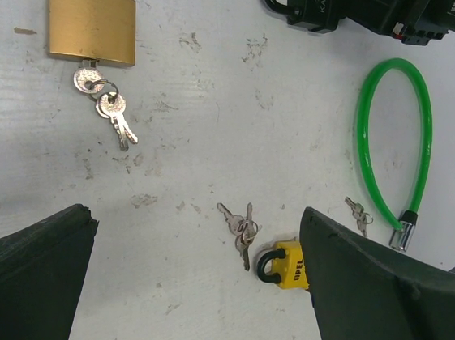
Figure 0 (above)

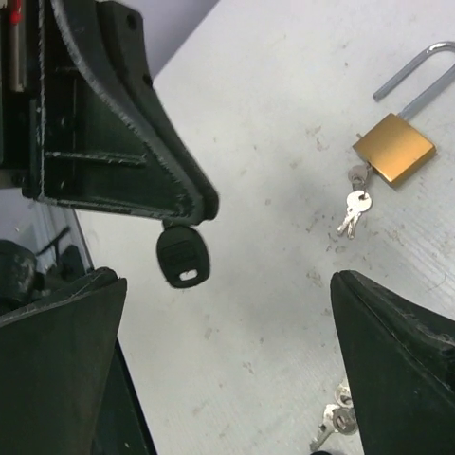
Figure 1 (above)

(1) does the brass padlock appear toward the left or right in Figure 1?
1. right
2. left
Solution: 1.
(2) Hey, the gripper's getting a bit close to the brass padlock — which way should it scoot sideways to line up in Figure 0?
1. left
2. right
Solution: 1.
